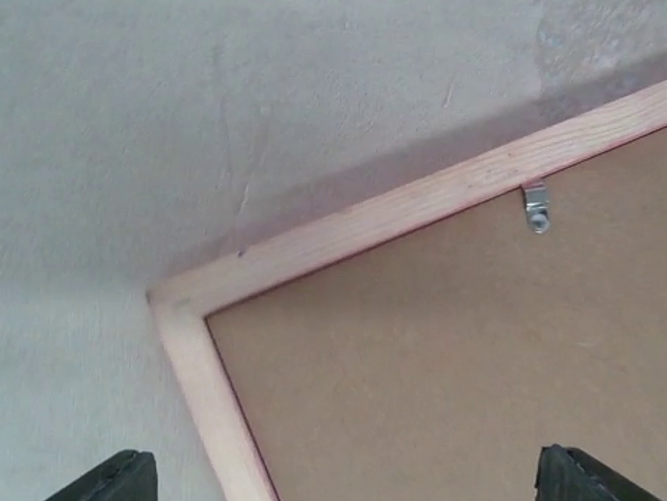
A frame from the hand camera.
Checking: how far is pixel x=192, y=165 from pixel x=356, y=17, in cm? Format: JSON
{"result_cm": 8.3}
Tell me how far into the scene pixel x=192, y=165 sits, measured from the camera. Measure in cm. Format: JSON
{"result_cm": 20.5}
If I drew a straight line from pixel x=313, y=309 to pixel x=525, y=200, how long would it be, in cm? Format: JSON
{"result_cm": 8.4}
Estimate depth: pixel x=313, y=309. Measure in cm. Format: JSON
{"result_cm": 19.2}
